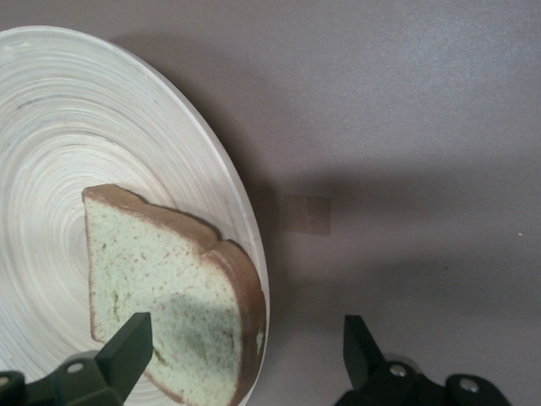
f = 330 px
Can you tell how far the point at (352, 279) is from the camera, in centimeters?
Depth: 19.2 cm.
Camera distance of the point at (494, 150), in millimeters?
I'd say 155 mm.
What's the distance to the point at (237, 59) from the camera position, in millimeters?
About 191 mm.
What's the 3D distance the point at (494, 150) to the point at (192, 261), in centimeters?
Looks like 15.7 cm.
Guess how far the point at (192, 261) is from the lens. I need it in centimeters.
Its depth is about 16.7 cm.
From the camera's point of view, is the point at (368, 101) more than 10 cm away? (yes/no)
Yes
